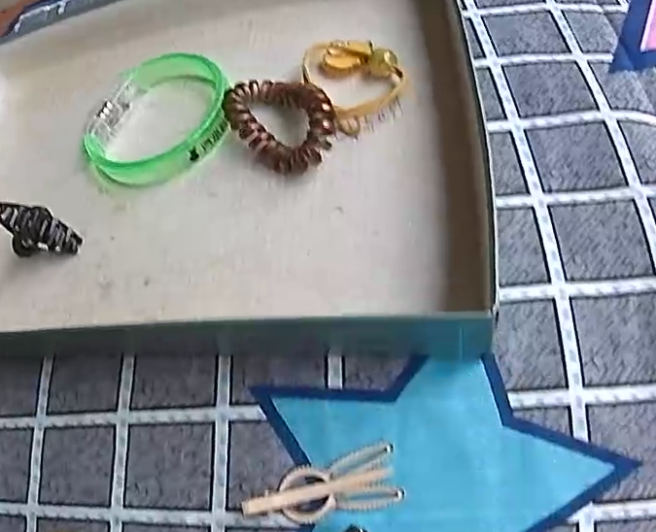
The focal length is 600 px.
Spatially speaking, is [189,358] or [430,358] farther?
[189,358]

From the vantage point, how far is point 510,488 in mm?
183

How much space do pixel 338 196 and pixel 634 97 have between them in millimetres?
148

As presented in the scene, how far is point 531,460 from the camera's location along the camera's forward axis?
0.608ft

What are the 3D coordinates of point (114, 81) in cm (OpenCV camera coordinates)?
(-11.6, -11.2, 32.0)

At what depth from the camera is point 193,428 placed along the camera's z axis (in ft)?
0.707

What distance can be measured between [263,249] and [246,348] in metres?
0.044

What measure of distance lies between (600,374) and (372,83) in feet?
0.521

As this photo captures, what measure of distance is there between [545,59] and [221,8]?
0.176 meters

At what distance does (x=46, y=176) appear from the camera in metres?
0.297

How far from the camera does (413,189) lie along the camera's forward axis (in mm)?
239

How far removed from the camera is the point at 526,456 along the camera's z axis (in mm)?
186

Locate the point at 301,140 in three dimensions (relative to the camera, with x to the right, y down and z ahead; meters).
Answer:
(-0.010, -0.056, 0.262)

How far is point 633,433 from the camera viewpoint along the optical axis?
0.182 m

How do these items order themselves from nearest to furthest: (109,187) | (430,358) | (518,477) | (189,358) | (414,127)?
(518,477), (430,358), (189,358), (414,127), (109,187)

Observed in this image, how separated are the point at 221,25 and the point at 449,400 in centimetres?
24.0

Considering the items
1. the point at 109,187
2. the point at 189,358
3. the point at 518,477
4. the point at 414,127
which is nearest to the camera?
the point at 518,477

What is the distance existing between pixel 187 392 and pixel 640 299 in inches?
7.03

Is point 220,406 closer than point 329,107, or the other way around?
point 220,406

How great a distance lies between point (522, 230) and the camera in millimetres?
225

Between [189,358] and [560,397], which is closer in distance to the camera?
[560,397]

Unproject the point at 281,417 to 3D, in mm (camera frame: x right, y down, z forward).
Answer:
(-16, 55, 210)

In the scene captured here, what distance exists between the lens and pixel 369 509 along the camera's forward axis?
18.8 centimetres
